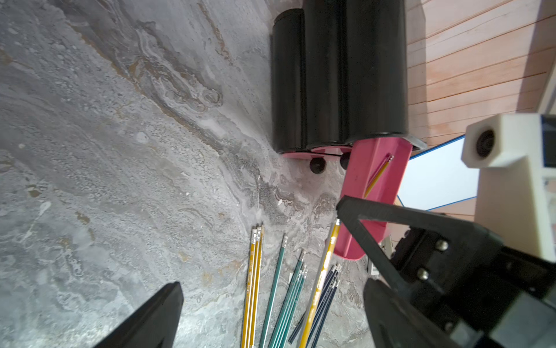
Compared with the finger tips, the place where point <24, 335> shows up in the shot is lower.
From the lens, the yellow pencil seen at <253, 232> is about 288 mm away.
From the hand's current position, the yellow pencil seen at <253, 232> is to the left.
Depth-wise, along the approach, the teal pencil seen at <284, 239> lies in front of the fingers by 191 mm.
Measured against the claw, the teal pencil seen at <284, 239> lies right.
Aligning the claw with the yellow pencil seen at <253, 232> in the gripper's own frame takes 28 mm to the left and 109 mm down.
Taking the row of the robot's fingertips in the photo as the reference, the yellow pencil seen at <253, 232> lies above it.
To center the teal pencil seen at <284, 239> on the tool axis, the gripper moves 21 mm to the right and 151 mm down.
